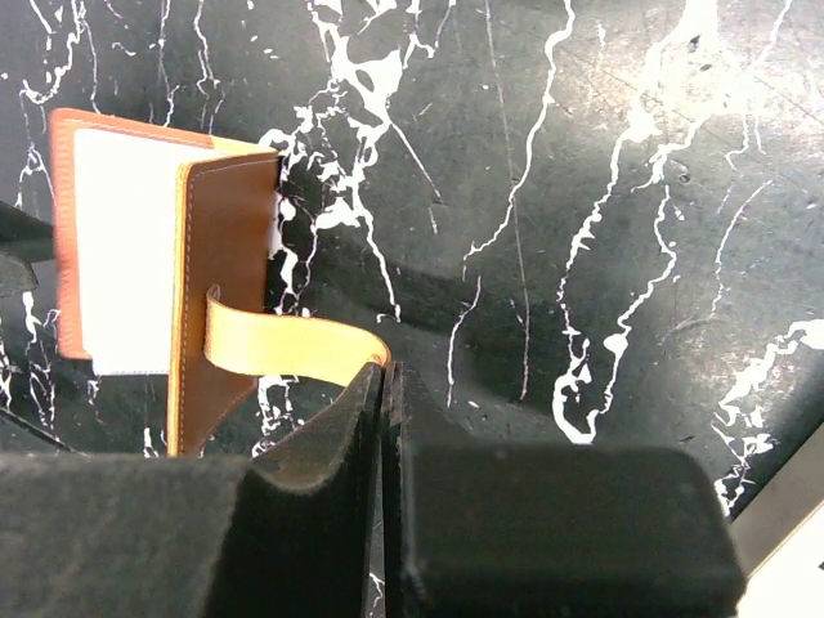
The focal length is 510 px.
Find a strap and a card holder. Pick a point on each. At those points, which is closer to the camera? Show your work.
Strap: pixel (247, 344), depth ~ 15.4 cm
Card holder: pixel (164, 211), depth ~ 19.2 cm
Depths: 15.4 < 19.2
Answer: strap
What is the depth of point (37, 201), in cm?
26.4
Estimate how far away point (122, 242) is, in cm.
19.5
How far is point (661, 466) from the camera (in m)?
0.034
